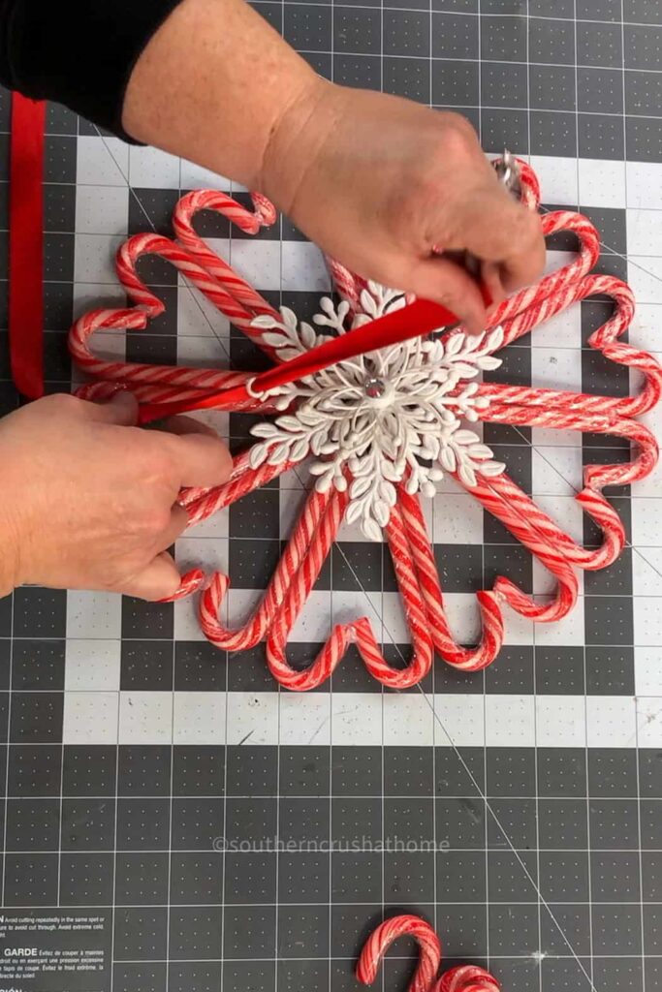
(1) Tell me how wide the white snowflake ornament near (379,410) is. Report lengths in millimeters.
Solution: 118 millimeters
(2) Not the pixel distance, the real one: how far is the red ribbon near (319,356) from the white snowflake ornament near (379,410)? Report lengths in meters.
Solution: 0.057 meters
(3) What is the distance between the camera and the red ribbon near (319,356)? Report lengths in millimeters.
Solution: 528 millimeters
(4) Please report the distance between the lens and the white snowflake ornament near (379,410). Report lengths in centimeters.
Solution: 57.3 centimeters
